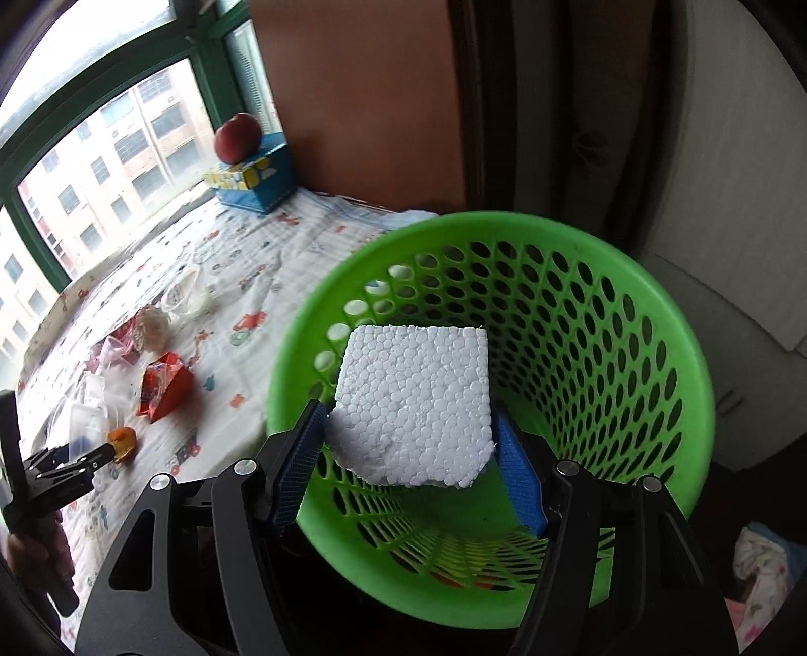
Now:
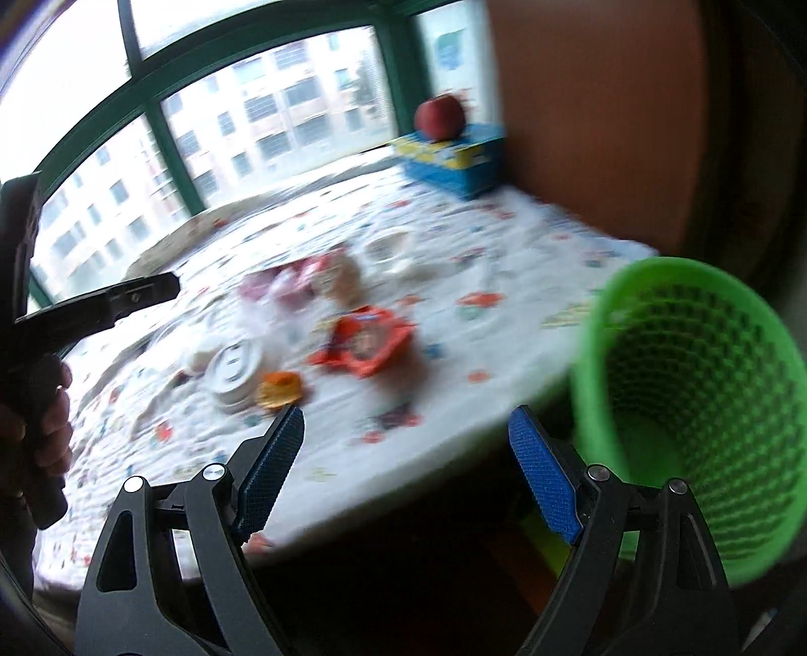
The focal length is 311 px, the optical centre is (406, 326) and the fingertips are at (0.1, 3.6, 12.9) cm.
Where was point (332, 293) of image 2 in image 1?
[147, 347]
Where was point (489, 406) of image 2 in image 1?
[244, 427]
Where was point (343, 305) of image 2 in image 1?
[156, 355]
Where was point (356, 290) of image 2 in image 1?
[165, 337]
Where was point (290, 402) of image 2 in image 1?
[127, 453]
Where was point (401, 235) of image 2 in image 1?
[191, 276]
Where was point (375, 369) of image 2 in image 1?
[156, 414]
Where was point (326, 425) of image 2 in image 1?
[149, 467]
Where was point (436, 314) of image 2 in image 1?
[217, 345]
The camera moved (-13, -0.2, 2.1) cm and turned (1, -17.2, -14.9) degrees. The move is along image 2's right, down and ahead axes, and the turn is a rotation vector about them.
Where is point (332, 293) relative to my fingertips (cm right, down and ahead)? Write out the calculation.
Same point in image 1: (147, 347)
Lens distortion: too large to triangulate
Depth: about 32.0 cm
Right of the camera: about -7.9 cm
Down from the camera: about -3.4 cm
Offset = (right, down, depth) - fingertips = (-7.9, -3.4, 32.0) - (0.1, 3.6, 12.9) = (-8.0, -7.0, 19.1) cm
If I closed now, would that point be between the fingertips? no
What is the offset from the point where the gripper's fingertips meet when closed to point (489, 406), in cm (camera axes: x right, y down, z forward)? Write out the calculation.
Same point in image 1: (244, 427)
Lens distortion: too large to triangulate
Depth: about 20.7 cm
Right of the camera: about 5.8 cm
Down from the camera: about 5.6 cm
Offset = (right, down, depth) - fingertips = (5.8, 5.6, 20.7) - (0.1, 3.6, 12.9) = (5.7, 2.0, 7.8) cm
If I closed now, would that point be between the fingertips? no
